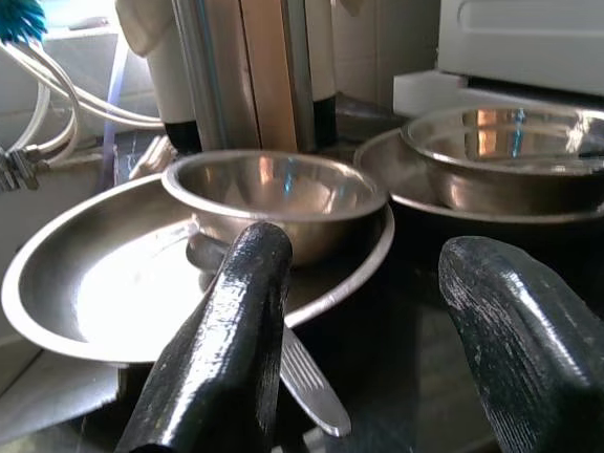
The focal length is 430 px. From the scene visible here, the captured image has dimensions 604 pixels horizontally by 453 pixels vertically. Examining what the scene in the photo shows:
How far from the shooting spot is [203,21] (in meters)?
0.34

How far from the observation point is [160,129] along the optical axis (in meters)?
0.50

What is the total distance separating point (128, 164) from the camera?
0.44 m

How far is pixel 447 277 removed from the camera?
92mm

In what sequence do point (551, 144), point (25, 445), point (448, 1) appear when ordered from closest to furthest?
point (25, 445), point (551, 144), point (448, 1)

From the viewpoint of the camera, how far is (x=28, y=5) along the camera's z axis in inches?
14.26

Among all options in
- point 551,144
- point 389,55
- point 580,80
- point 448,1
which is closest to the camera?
point 551,144

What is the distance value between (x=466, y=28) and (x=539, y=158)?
0.27m

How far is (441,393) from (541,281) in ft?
0.36

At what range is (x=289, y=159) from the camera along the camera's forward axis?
11.20 inches

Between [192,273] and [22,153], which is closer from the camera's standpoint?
[192,273]

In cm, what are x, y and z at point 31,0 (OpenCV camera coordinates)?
(-23.2, -19.4, 36.2)

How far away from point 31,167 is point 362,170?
1.070ft

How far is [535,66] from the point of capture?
42.3cm

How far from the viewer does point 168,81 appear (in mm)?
442

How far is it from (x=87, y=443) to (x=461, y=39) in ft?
1.73

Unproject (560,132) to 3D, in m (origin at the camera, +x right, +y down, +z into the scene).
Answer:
(0.181, -0.066, 0.291)

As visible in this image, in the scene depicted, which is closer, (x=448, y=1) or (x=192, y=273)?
(x=192, y=273)

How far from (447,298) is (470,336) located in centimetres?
1.2

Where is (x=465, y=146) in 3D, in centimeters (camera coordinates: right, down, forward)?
(11.9, -5.9, 30.5)

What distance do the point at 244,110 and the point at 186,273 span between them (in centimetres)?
18.2

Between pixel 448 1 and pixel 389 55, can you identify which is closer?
pixel 448 1

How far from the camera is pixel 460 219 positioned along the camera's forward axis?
21.7 centimetres
